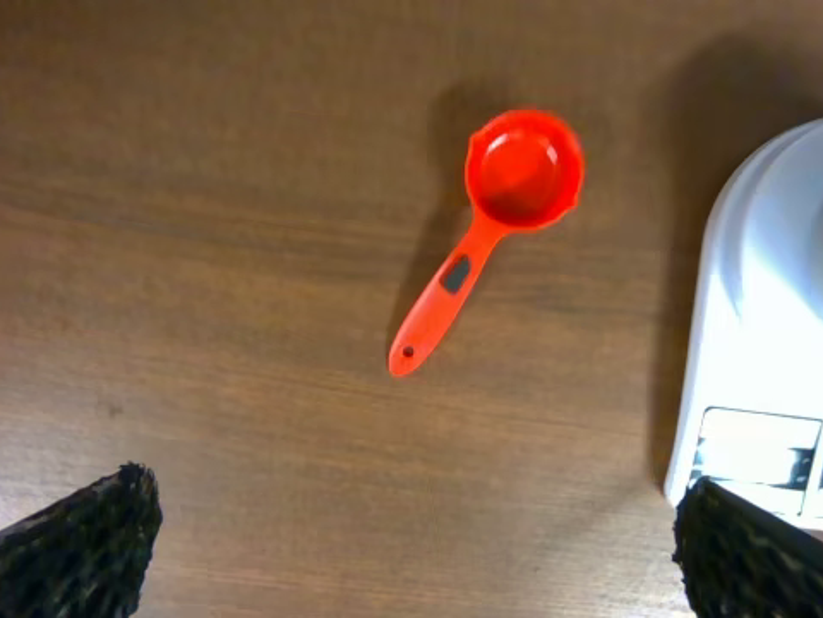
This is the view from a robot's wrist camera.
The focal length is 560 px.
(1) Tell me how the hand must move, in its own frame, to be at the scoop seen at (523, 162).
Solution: 5.1 centimeters right, 1.2 centimeters up, 22.9 centimeters forward.
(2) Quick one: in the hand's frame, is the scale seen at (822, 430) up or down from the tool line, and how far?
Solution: 11.7 centimeters down.
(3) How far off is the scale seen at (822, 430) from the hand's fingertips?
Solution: About 29.6 centimeters.
